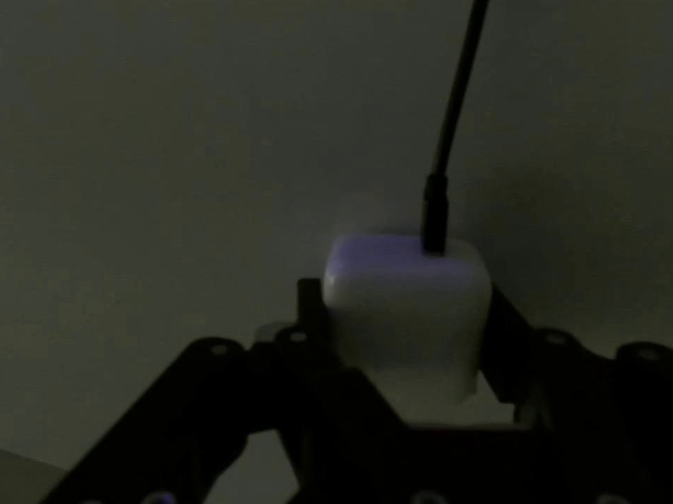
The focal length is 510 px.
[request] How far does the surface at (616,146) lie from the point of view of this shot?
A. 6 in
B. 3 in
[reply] A
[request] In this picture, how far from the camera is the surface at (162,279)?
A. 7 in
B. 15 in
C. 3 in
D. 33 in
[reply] A
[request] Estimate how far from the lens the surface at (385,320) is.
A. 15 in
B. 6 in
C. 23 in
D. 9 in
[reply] B
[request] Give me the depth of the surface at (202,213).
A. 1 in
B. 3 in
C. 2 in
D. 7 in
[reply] D
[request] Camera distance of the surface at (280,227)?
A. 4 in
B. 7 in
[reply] B
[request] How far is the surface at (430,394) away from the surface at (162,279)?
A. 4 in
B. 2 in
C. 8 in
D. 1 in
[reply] A
